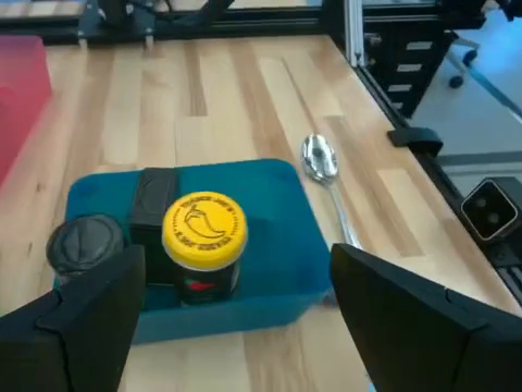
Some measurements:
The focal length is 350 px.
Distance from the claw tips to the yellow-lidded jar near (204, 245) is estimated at 87 mm.
